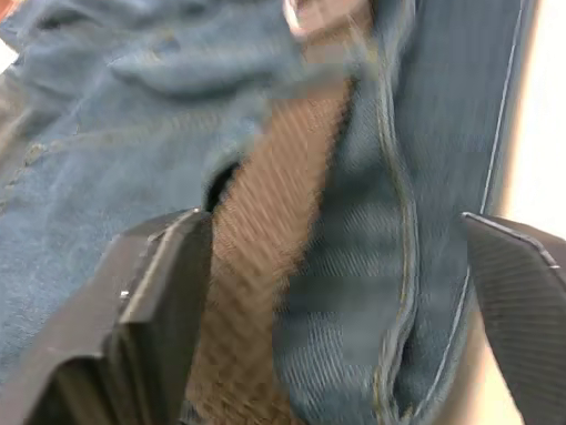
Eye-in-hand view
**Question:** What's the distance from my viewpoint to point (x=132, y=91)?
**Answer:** 25.9 centimetres

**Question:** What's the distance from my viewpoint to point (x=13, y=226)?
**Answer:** 25.2 centimetres

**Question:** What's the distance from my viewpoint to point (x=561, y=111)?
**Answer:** 12.8 centimetres

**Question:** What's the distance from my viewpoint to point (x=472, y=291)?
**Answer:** 10.4 centimetres

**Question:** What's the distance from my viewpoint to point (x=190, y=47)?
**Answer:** 24.1 centimetres

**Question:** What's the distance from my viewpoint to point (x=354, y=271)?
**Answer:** 11.8 centimetres

